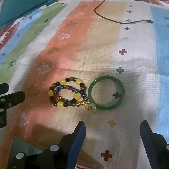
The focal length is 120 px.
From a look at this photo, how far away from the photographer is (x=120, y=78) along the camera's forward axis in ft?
0.809

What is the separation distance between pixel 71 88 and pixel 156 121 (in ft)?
0.586

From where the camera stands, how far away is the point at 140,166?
15.0 cm

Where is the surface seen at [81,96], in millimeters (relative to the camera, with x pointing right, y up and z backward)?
(-6, -22, -248)

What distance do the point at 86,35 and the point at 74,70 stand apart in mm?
132

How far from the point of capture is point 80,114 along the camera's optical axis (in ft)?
0.753

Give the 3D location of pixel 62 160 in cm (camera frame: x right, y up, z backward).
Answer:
(-1.7, -4.8, -7.0)

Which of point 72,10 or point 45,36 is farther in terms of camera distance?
point 72,10

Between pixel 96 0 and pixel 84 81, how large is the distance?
447mm

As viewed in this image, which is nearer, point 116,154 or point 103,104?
point 116,154

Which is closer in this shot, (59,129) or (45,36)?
(59,129)

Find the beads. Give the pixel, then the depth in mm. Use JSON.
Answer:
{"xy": [67, 92], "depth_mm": 262}

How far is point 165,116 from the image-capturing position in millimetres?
183

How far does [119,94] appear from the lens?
9.08 inches

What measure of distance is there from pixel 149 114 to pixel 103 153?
0.107m

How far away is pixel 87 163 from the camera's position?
0.589ft

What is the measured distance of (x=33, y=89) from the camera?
28.2cm

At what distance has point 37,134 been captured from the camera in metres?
0.224
